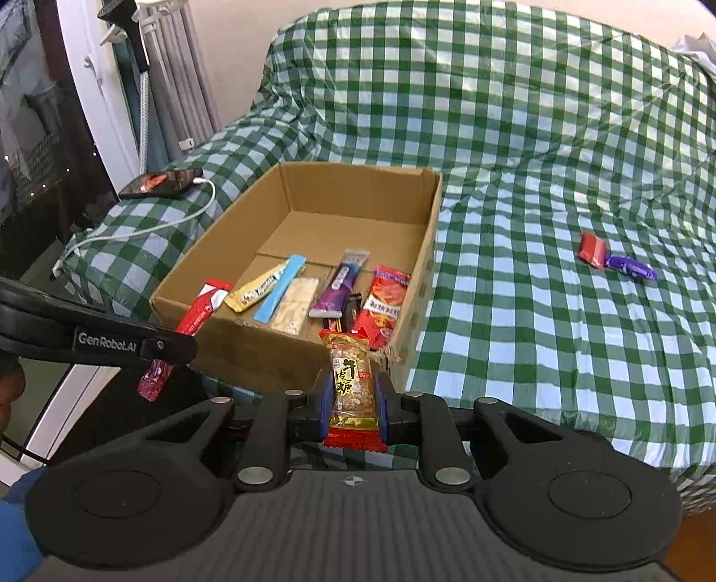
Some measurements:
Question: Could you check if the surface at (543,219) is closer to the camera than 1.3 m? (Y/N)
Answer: Y.

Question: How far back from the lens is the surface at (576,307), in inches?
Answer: The surface at (576,307) appears at a camera distance of 16.4 in.

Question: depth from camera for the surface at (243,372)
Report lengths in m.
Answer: Along the camera's viewing axis, the surface at (243,372) is 0.364 m out.

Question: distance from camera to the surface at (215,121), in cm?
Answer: Measured from the camera, the surface at (215,121) is 103.8 cm away.

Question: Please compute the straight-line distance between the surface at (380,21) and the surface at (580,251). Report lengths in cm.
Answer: A string stretched from the surface at (380,21) to the surface at (580,251) would measure 66.1 cm.

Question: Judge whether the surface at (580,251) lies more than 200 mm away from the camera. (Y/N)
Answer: Y.

